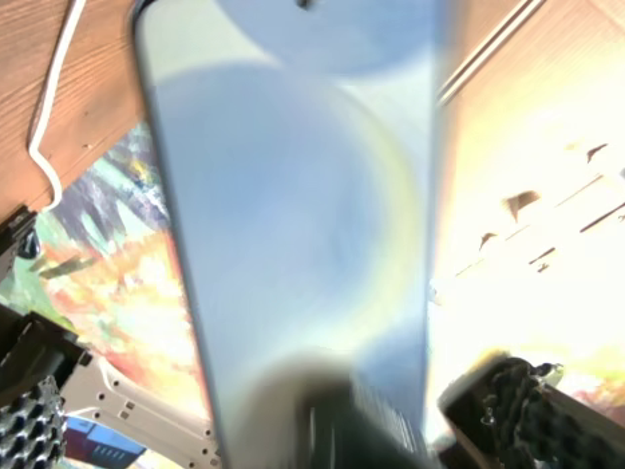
The along-axis distance from the fingertips to the phone @ (292, 85) works out to 0.02 m.
The vertical component of the phone @ (292, 85)'s offset from the gripper axis, in the wrist image, is 0.06 m up.
